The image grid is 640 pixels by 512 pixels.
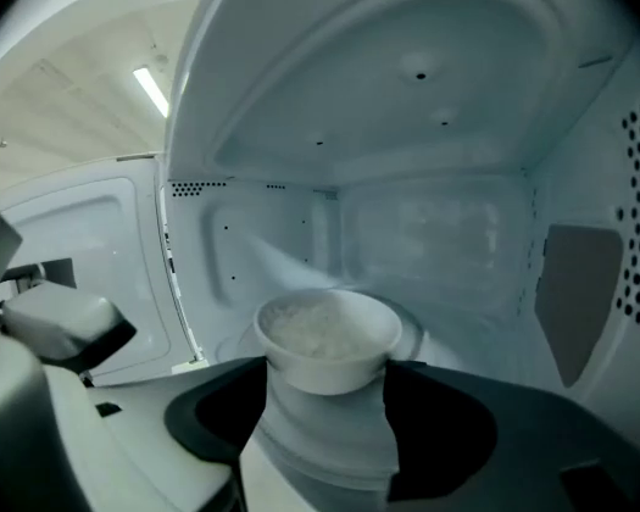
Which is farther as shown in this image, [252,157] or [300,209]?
[300,209]

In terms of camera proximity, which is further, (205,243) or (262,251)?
(262,251)

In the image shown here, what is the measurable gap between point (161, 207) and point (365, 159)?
0.225m

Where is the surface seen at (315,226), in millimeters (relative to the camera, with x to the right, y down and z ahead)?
(-8, -50, 306)

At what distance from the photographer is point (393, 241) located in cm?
27.3

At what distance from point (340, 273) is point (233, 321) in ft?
0.656

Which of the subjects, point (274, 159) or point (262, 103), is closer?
point (262, 103)

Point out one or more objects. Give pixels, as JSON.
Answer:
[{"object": "glass turntable", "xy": [421, 327]}]

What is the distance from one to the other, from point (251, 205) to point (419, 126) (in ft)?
0.651

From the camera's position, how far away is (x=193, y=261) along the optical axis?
6.87 inches

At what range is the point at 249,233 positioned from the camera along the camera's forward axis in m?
0.231

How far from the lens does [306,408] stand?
0.097 m

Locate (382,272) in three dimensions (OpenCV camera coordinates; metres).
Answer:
(0.105, 0.027, 0.299)

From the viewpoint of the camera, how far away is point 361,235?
31.1 centimetres

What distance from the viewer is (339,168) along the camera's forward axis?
229 millimetres

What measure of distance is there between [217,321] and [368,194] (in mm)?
277

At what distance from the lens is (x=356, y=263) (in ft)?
1.079

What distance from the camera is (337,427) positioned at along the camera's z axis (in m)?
0.084
